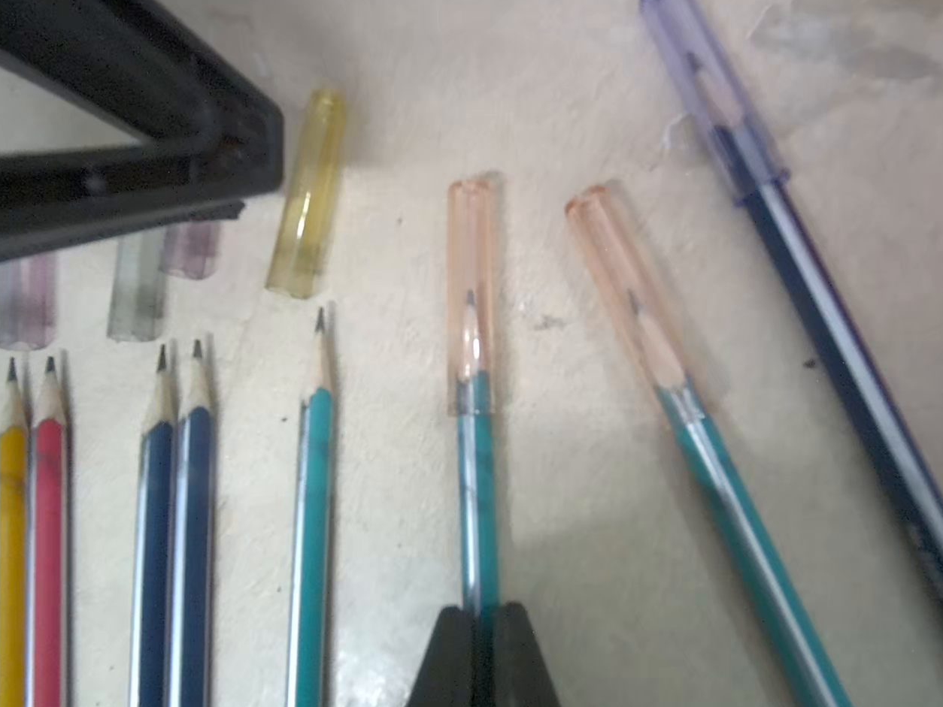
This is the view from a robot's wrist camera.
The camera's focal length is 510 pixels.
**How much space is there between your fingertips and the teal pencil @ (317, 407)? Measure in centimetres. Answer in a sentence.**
I'd put it at 5.7cm.

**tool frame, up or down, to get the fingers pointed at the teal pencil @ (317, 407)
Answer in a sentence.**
Move up.

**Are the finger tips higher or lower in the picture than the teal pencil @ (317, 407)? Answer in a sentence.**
The finger tips are lower in the picture.

